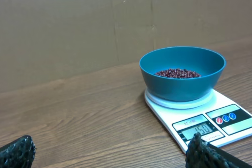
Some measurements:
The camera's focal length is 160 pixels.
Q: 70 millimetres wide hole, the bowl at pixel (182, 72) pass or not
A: no
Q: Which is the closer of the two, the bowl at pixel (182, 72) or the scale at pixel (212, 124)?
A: The scale is the nearer one.
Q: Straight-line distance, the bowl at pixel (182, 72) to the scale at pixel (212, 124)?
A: Just about 13.6 centimetres.
